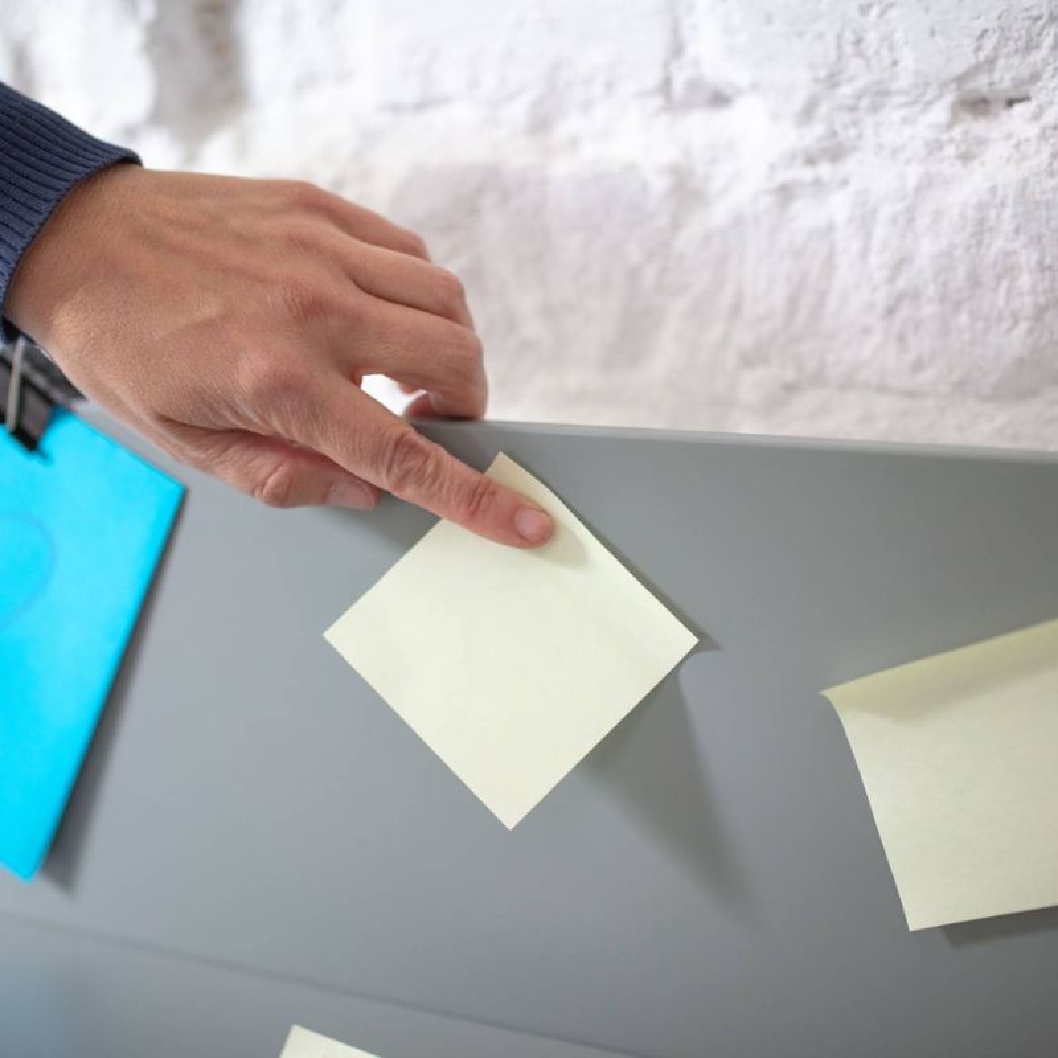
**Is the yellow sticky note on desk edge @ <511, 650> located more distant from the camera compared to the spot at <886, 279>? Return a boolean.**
false

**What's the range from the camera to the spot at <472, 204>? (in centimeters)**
57.4

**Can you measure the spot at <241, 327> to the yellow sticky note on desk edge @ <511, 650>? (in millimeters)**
121

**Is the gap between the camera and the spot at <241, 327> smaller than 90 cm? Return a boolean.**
true

